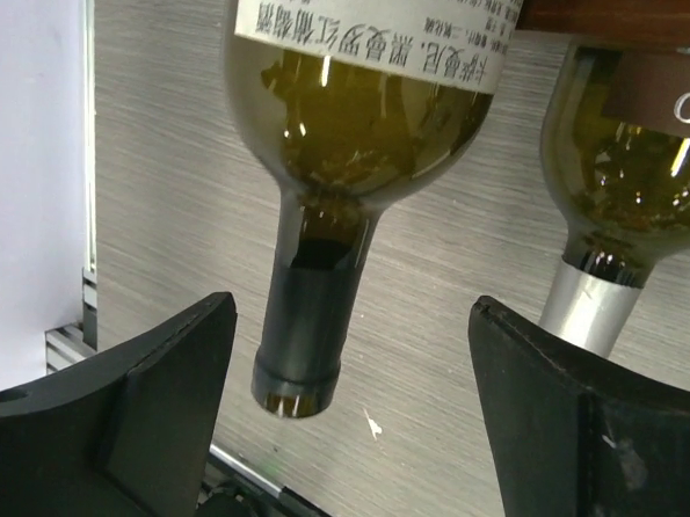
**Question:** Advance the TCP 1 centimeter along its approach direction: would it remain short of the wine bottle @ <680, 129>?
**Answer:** yes

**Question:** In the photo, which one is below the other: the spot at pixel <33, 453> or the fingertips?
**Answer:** The spot at pixel <33, 453> appears below the fingertips in the photo.

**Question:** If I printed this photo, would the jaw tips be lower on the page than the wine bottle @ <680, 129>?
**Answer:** Yes.

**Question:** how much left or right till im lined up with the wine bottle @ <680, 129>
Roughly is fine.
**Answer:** Roughly 9 centimeters to the right for the wine bottle @ <680, 129>.

